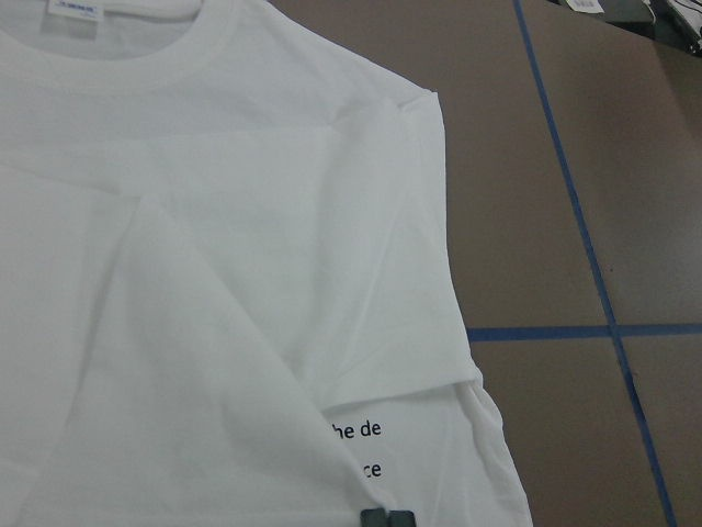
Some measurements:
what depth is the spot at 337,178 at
36.4 centimetres

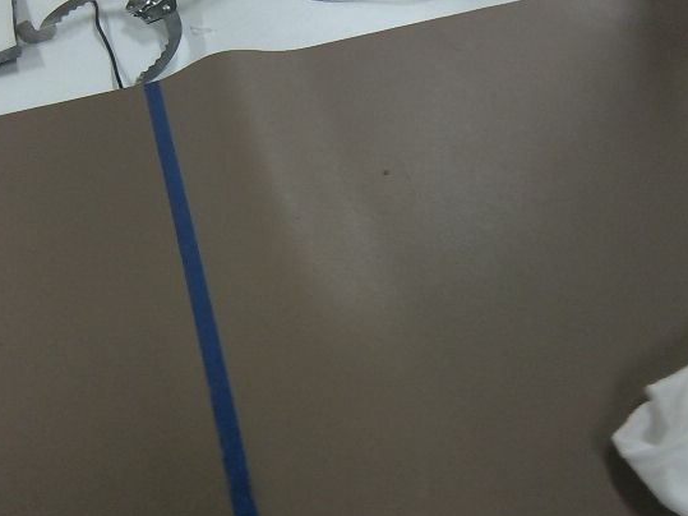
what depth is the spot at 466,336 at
30.2 centimetres

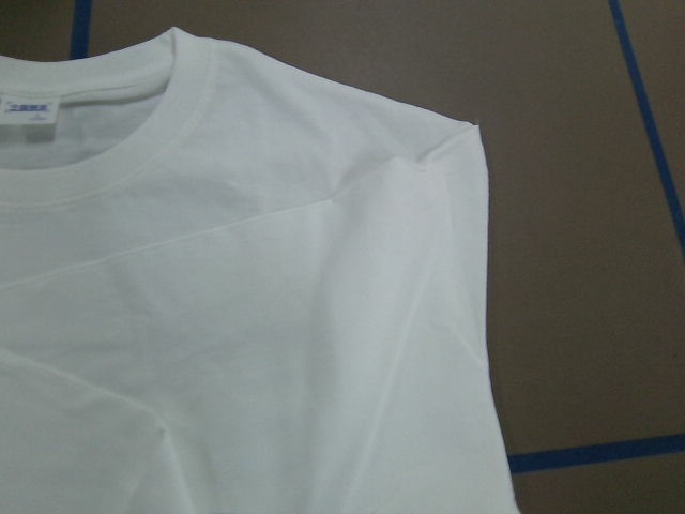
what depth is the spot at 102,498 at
22.4 centimetres

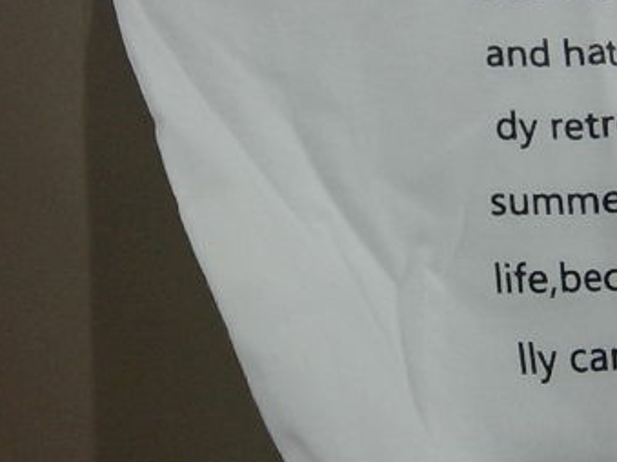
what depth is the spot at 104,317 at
22.6 centimetres

